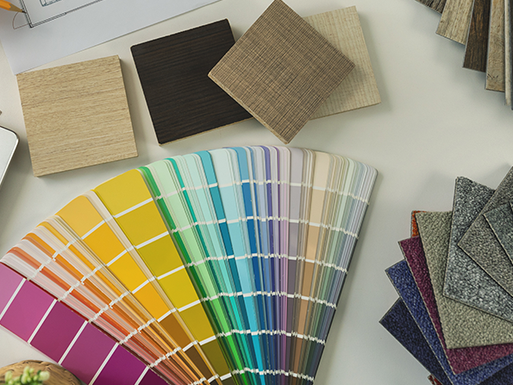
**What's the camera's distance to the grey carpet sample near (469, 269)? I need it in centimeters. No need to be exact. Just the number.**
51

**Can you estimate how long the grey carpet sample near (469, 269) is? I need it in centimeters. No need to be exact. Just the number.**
11

